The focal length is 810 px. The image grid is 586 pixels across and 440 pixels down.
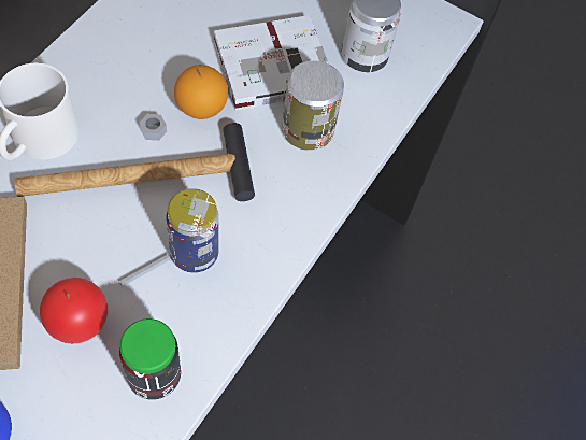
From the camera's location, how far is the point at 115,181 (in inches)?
41.62

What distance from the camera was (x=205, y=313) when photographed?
99.8 centimetres

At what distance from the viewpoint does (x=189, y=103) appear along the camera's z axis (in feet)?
3.572

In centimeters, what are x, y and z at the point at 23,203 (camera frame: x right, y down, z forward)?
(-34.3, -2.1, 102.7)

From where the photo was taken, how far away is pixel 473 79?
6.799ft

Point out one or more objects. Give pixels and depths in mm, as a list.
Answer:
- mug (37, 99): 1105 mm
- jar (193, 230): 926 mm

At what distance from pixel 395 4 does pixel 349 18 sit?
0.065 meters

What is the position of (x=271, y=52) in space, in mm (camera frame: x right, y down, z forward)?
(-31, -243, 1176)

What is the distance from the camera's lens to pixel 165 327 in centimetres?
87.4

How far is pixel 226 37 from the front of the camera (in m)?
1.183

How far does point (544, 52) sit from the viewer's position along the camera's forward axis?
2136 mm

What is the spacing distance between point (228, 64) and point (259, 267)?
1.029 feet

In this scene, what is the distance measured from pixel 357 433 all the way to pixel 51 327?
0.856 meters

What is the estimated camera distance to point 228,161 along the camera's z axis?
107.9cm
